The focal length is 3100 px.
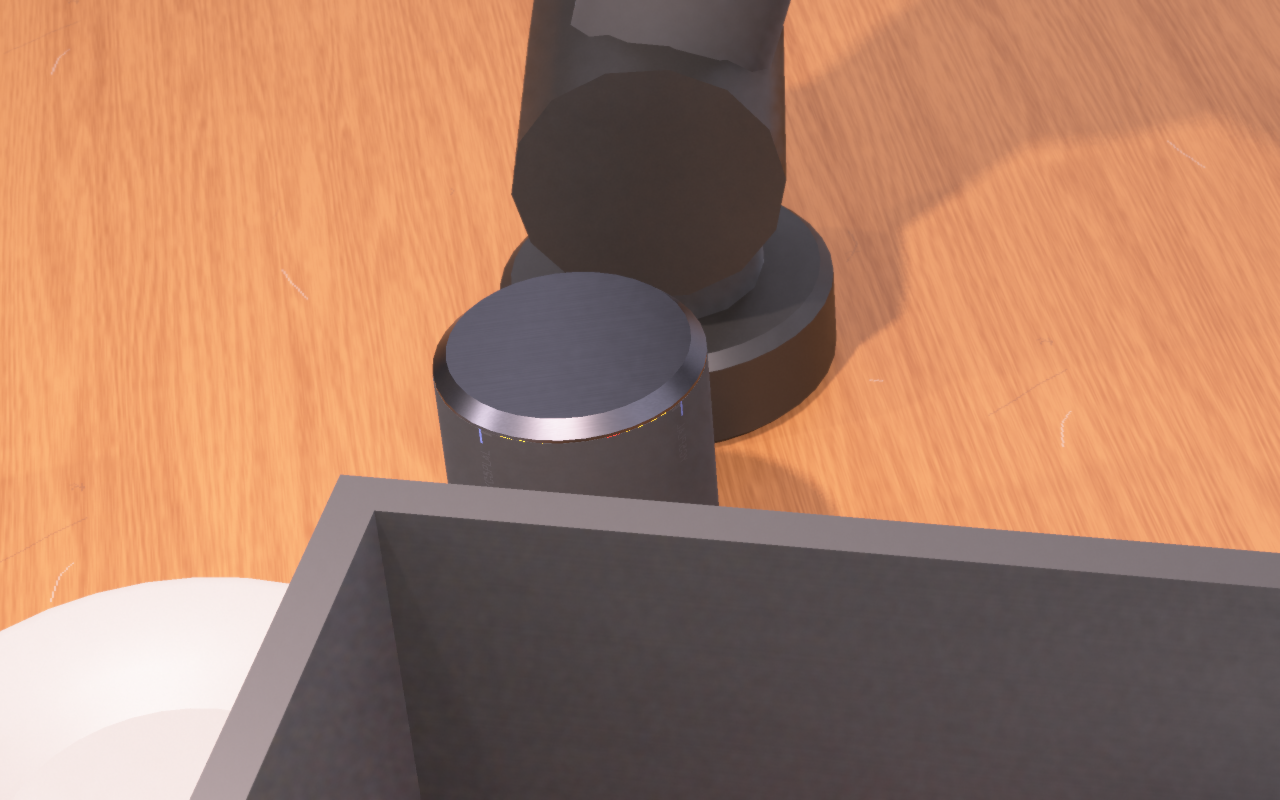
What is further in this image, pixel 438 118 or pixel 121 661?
pixel 438 118

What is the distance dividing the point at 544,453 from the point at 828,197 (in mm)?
294

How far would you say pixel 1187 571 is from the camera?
0.571 metres

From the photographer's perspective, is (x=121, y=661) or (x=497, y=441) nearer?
(x=497, y=441)

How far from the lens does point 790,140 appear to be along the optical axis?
1102 mm

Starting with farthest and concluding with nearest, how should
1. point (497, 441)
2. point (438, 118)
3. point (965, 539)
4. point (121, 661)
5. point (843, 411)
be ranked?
point (438, 118), point (843, 411), point (121, 661), point (497, 441), point (965, 539)

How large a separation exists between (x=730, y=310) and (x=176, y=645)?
20.3cm

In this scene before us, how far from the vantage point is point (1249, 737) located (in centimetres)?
59.0

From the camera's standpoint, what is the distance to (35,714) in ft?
2.874

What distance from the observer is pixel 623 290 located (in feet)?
2.775

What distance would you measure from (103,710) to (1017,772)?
35.5cm

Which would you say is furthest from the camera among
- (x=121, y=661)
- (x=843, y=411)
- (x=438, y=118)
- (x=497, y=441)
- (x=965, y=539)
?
(x=438, y=118)

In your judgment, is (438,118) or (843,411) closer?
(843,411)

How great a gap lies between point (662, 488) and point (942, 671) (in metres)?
0.233

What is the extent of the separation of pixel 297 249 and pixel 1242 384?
32.6 centimetres

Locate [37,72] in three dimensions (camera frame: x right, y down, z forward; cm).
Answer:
(-22.9, -12.5, 117.9)

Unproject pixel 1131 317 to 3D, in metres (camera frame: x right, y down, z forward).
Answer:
(0.159, -0.027, 1.004)

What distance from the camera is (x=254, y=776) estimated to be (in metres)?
0.546

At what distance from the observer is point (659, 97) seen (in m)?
0.895

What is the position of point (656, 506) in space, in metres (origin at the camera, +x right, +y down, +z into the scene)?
(0.003, 0.021, 0.598)

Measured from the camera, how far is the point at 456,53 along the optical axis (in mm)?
1167

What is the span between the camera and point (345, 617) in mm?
590

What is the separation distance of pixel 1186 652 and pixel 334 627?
0.160m
